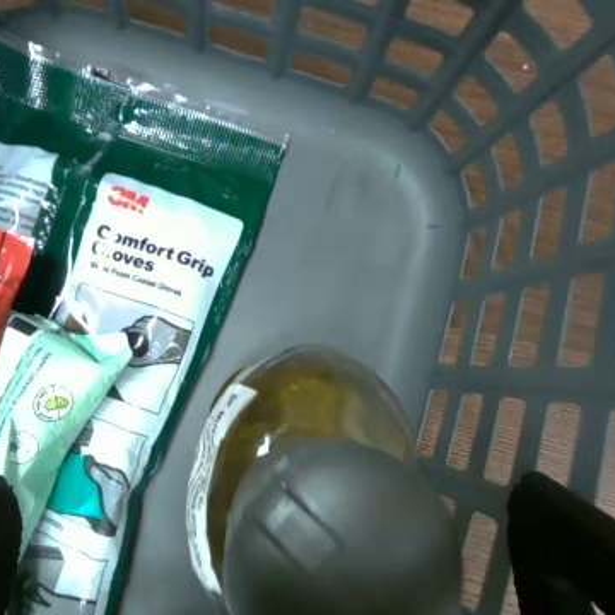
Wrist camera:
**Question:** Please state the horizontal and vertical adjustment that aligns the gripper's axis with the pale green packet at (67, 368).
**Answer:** 6.7 cm to the left, 2.8 cm down

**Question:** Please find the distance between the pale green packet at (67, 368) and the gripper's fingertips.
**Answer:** 11.5 cm

